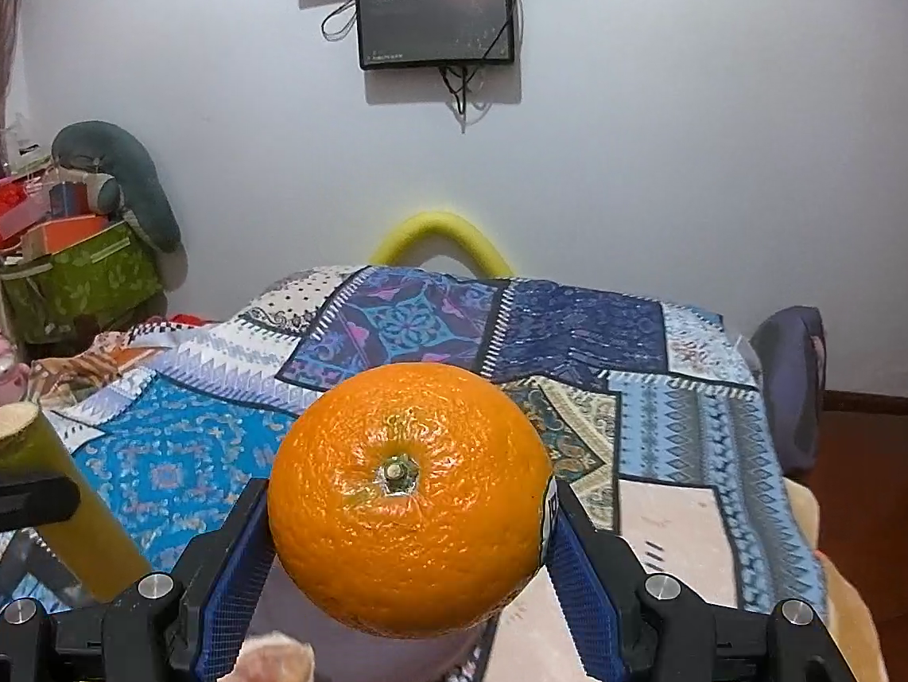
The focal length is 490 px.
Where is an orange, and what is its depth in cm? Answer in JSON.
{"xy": [412, 483], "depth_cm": 9.0}
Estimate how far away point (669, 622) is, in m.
0.062
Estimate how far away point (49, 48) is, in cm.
123.5
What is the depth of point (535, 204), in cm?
123.4
